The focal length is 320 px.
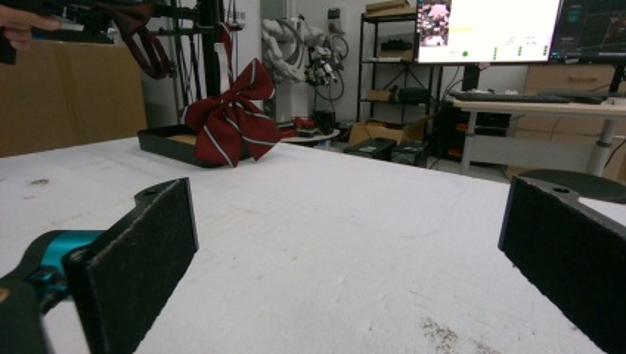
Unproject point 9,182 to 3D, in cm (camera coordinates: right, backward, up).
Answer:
(-36.8, -38.6, -0.7)

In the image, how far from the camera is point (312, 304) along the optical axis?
19.2 centimetres

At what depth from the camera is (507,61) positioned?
1.51 meters

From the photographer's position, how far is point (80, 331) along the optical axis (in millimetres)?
173

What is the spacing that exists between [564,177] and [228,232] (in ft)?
4.07

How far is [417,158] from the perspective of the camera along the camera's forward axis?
174.6cm

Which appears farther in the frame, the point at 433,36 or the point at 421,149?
the point at 421,149

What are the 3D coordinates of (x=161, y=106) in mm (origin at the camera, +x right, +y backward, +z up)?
(-1066, -2249, 488)

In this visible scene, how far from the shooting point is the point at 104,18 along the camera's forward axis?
18.87 inches

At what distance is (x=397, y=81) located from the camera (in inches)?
128.12

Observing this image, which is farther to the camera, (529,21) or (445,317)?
(529,21)

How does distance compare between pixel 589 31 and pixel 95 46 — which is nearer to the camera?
pixel 589 31

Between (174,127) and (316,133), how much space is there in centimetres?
252.5

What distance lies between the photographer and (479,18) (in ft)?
4.86

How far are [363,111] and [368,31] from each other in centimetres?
80.3

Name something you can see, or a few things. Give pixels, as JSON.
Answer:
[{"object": "striped bow tie", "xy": [231, 121]}]

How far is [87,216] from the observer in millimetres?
302

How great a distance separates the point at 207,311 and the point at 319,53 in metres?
3.31
